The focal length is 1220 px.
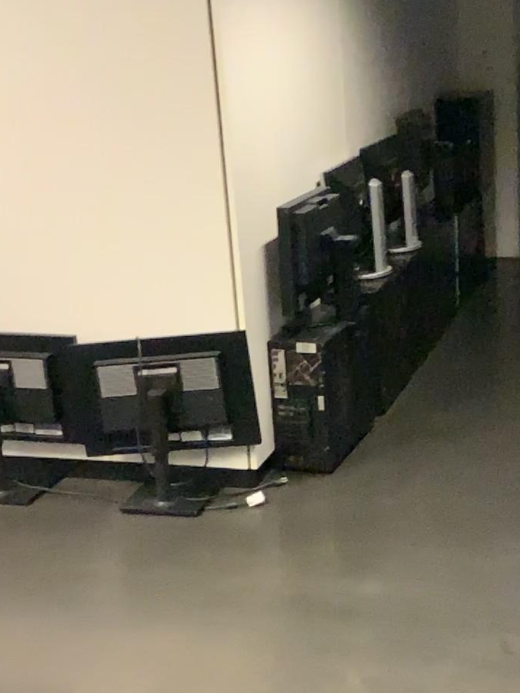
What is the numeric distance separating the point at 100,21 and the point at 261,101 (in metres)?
0.52

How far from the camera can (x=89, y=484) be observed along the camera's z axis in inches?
155

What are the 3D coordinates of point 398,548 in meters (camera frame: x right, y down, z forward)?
(0.38, 0.55, 3.31)

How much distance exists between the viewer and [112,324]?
12.4 ft

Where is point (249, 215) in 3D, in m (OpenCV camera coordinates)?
(-0.03, -0.39, 3.63)

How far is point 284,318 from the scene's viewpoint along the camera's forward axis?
3.82m

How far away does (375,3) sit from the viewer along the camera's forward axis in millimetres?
4779

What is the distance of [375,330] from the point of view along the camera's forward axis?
449 cm

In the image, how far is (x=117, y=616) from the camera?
3065 mm

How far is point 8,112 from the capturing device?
3.69 metres

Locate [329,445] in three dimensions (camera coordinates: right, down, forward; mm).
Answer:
(221, 311, 3843)

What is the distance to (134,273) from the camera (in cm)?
370

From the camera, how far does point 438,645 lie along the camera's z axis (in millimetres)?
2804
